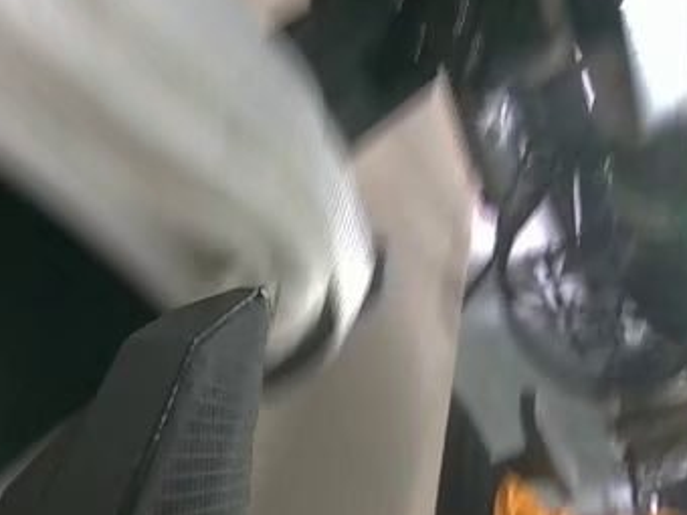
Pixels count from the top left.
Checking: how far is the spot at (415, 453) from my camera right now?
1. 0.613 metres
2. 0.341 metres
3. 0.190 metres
2. 0.341 metres
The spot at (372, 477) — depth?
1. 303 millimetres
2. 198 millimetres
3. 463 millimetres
1. 303 millimetres
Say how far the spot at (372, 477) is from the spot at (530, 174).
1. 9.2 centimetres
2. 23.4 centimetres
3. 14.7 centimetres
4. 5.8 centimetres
3. 14.7 centimetres
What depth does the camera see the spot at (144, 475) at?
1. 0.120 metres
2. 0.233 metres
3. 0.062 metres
3. 0.062 metres
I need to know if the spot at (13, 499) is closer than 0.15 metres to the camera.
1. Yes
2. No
1. Yes
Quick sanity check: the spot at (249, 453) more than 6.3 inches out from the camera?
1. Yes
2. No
2. No
